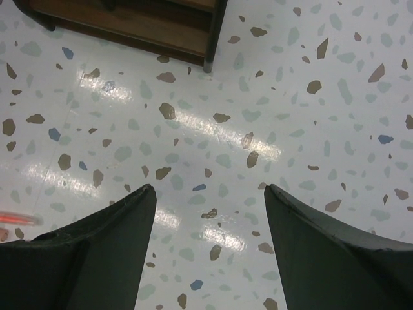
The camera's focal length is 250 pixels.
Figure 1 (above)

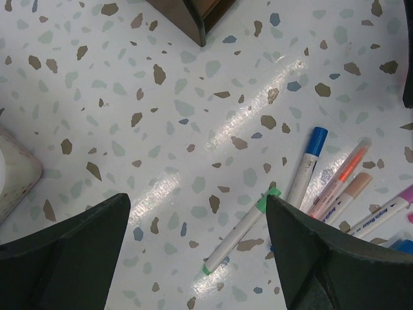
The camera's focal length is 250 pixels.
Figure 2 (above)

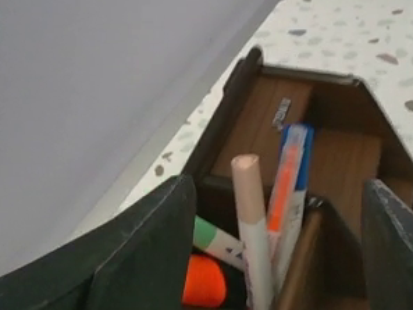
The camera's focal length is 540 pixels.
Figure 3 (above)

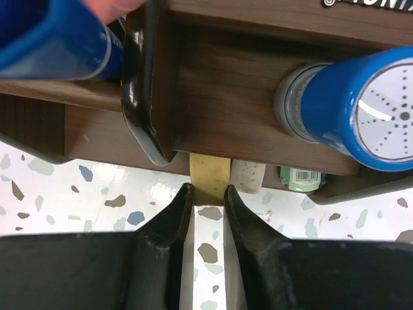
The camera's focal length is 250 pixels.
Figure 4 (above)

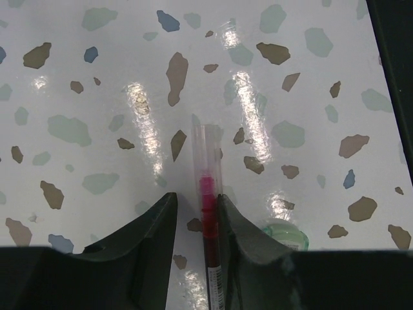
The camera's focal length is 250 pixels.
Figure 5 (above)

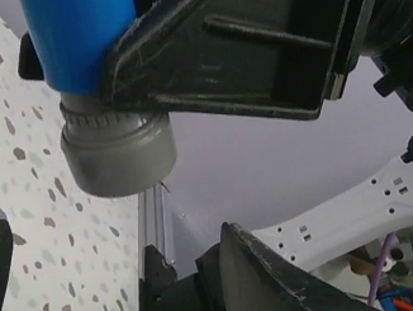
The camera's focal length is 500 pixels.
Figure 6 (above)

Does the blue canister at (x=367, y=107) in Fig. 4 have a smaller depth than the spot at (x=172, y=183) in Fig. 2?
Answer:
Yes.
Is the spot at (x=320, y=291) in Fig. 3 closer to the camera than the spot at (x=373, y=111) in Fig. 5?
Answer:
No.
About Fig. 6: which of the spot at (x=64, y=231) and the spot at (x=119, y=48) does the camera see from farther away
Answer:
The spot at (x=64, y=231).
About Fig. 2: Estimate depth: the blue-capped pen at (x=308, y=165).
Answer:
Approx. 0.267 m.
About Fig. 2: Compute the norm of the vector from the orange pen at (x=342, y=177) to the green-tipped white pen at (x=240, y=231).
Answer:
Approx. 0.125 m.
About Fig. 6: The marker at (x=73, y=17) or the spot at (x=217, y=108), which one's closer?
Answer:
The marker at (x=73, y=17).
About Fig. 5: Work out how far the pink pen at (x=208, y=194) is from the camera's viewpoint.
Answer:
Approx. 0.150 m.
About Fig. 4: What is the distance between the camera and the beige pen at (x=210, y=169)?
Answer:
Approx. 0.135 m.
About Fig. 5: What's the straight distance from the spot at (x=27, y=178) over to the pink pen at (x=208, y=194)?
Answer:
Approx. 0.108 m.
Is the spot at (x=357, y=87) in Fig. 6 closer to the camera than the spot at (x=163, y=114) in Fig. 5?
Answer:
No.
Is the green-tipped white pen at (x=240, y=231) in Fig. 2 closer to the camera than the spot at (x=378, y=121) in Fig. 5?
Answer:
No.
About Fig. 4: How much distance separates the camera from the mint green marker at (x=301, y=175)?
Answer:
Approx. 0.150 m.
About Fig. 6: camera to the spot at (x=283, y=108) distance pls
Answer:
Approx. 0.158 m.
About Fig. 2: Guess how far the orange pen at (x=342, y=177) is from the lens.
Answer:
Approx. 0.271 m.
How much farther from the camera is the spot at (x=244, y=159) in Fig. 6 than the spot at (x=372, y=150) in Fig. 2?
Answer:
0.600 m.
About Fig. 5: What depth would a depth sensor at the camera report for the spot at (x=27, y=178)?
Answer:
Approx. 0.149 m.
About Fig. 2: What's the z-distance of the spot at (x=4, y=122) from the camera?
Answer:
Approx. 0.306 m.
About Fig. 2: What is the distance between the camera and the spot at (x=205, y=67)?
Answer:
Approx. 0.292 m.
